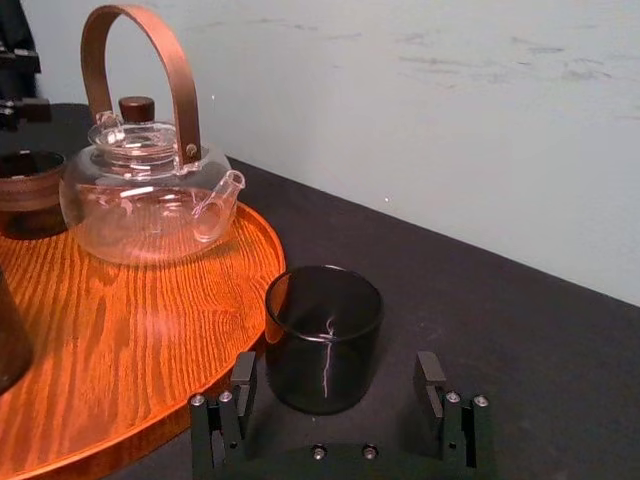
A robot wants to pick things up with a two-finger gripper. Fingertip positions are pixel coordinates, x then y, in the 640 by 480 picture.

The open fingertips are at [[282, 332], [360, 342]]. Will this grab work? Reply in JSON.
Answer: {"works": false, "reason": "too_narrow"}

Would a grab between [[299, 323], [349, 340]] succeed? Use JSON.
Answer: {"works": false, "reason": "too_narrow"}

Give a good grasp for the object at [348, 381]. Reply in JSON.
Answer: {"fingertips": [[247, 329], [395, 344]]}

